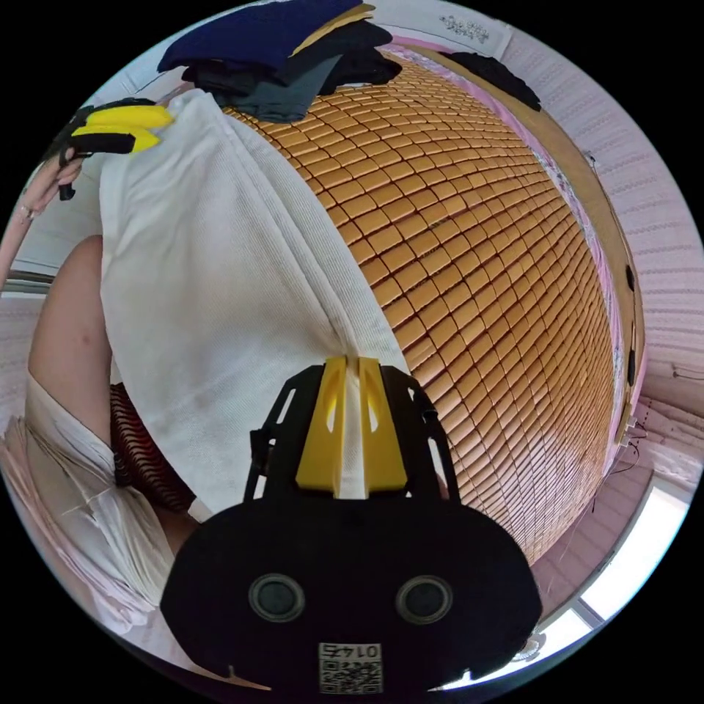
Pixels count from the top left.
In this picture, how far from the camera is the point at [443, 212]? 182 millimetres
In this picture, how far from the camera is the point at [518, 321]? 215 millimetres
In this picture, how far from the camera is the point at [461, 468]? 231 millimetres
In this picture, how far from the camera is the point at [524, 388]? 233 millimetres
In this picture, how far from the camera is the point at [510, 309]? 211 millimetres
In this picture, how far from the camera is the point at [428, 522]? 42 millimetres
